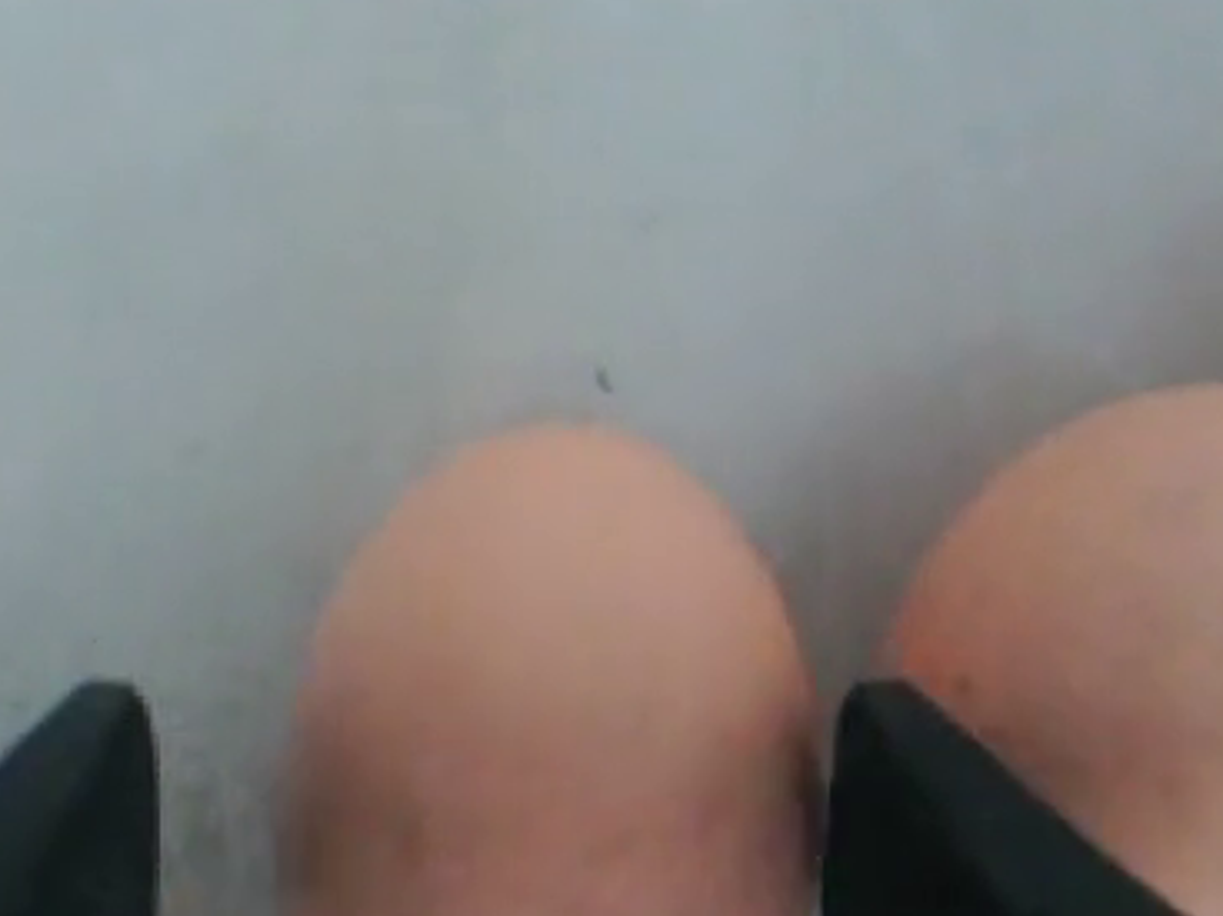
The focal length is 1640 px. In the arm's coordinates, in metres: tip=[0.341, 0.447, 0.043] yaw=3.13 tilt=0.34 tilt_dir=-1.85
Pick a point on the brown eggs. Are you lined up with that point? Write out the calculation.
Brown eggs: at (554, 797)
Spot straight below the gripper: (511, 799)
Offset right in the image ~ 0.001 m
Offset up in the image ~ 0.003 m
Image right, in the arm's axes = (cos(yaw), sin(yaw)) = (cos(3.13), sin(3.13)) = (-1.000, 0.012)
Image up, in the arm's axes = (-sin(yaw), cos(yaw)) = (-0.012, -1.000)
Move = offset right * image right + offset up * image up = 0.001 * (-1.000, 0.012) + 0.003 * (-0.012, -1.000) = (-0.001, -0.003) m
Target = tip + move = (0.341, 0.447) + (-0.001, -0.003) = (0.340, 0.444) m
Distance to move = sqrt((-0.001)**2 + (-0.003)**2) = 0.003 m
Lined up (within 0.02 m)? 0.003 < 0.02, so yes
